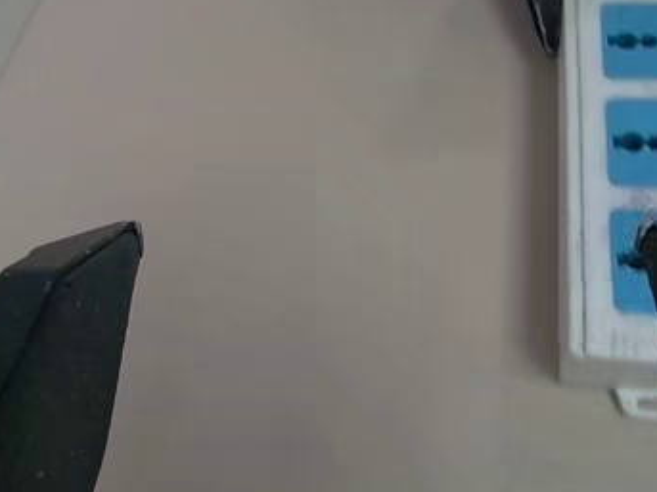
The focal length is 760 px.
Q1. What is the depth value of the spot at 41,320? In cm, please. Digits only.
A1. 7.0

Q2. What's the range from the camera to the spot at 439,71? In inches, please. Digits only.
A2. 12.1

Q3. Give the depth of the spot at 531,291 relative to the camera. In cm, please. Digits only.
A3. 26.2

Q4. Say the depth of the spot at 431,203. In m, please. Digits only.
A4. 0.284

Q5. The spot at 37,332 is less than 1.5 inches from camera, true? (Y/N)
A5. N.

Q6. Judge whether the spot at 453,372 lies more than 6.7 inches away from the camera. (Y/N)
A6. Y.

